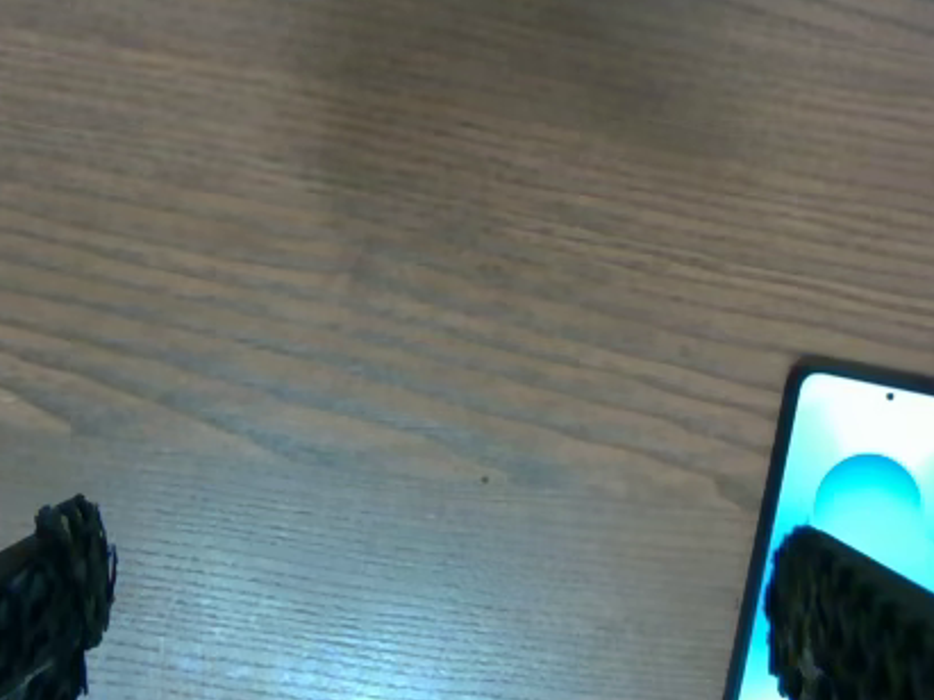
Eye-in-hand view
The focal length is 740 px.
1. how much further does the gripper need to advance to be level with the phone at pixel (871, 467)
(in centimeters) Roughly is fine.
Around 15 centimeters forward.
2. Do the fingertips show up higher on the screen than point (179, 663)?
Yes.
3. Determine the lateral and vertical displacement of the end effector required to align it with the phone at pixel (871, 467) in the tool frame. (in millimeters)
It's 165 millimeters right and 103 millimeters down in the gripper's frame.
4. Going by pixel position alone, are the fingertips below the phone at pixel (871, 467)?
Yes.
